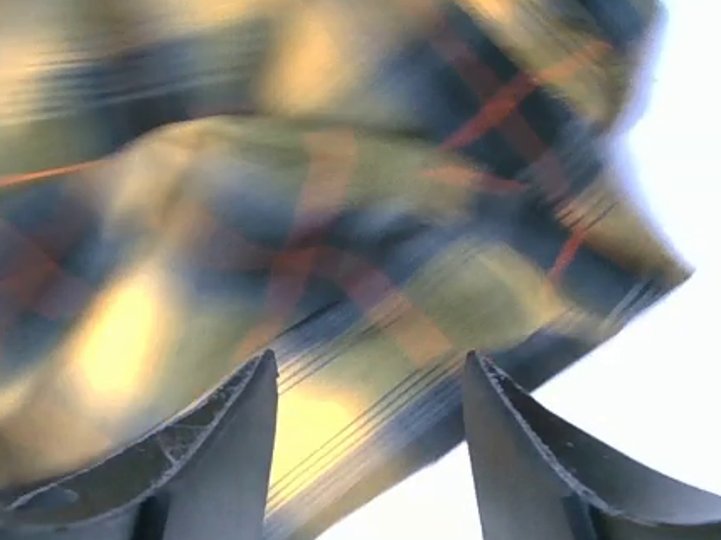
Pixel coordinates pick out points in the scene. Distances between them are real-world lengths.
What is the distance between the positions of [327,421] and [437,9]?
157 millimetres

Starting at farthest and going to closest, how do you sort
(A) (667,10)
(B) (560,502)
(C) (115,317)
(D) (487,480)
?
(C) (115,317) → (A) (667,10) → (D) (487,480) → (B) (560,502)

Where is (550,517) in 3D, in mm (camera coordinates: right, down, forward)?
(22, 28, 74)

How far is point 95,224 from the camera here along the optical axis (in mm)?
260

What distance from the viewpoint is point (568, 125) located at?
23.1cm

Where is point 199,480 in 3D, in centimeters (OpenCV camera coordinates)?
(-2.0, 2.7, 8.3)

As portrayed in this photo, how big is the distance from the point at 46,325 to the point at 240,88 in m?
0.124

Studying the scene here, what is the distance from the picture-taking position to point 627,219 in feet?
0.778

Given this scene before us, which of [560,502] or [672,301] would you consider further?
[672,301]

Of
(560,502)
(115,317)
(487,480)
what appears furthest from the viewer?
(115,317)

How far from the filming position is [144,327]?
25.8cm

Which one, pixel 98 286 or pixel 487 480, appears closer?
pixel 487 480

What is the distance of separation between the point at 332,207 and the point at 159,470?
0.163m

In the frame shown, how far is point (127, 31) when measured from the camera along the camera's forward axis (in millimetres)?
251

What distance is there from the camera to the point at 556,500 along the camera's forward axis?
0.073 meters

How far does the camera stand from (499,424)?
10.4cm

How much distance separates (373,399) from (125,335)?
100mm

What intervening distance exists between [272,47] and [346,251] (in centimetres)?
7.9

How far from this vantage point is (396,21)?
0.232m

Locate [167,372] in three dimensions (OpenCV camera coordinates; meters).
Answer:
(-0.076, 0.040, 0.260)

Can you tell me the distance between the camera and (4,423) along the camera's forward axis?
0.278m

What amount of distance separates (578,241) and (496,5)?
0.088 m

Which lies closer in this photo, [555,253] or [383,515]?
[555,253]
